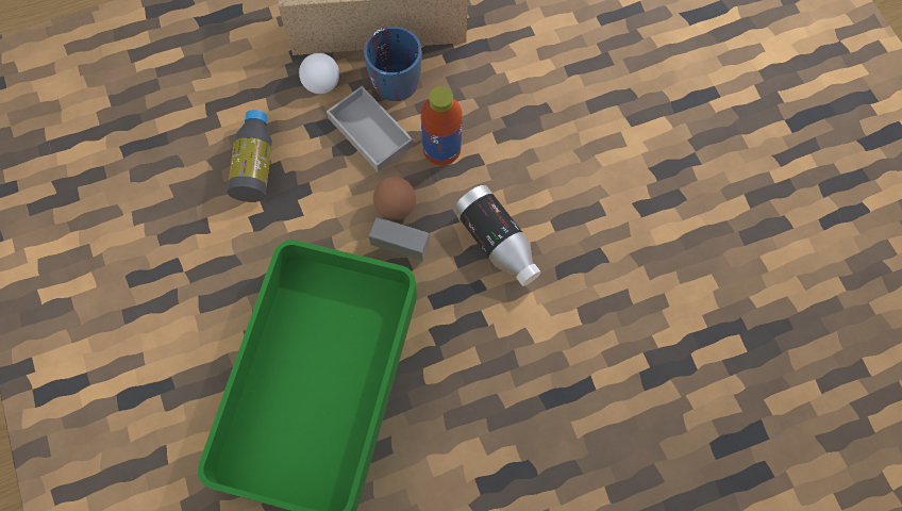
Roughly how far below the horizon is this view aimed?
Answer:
69°
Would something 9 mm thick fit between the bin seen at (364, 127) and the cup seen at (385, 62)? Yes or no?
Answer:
Yes
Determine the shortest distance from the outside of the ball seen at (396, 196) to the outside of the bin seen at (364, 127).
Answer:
31 mm
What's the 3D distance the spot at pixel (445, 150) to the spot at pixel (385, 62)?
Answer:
187 mm
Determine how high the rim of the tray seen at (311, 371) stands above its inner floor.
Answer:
48 mm
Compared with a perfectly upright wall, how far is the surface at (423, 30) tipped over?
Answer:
0°
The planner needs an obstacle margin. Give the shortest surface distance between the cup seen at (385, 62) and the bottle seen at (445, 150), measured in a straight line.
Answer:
61 mm
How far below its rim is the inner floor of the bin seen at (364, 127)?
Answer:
17 mm
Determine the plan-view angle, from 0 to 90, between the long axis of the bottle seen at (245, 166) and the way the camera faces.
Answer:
1°
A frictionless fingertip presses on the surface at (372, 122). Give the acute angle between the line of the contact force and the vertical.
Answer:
0°
